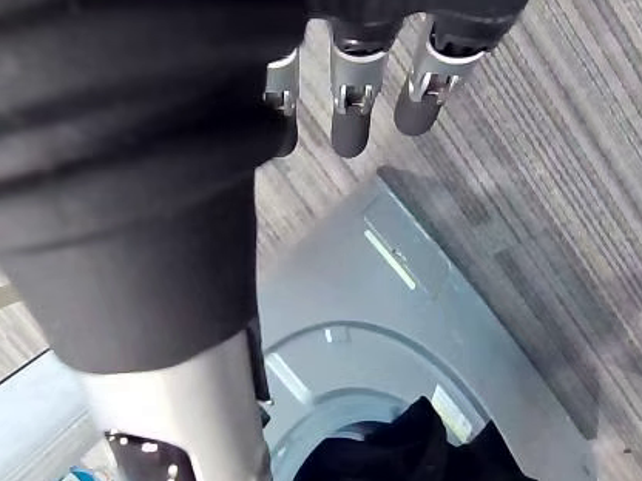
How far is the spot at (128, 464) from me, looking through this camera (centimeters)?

5.8 centimeters

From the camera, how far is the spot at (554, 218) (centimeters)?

60.5 centimeters

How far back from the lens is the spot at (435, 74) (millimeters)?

133 millimeters

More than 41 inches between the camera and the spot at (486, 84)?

no

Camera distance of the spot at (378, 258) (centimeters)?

54.1 centimeters

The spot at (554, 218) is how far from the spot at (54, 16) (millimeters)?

646 millimeters

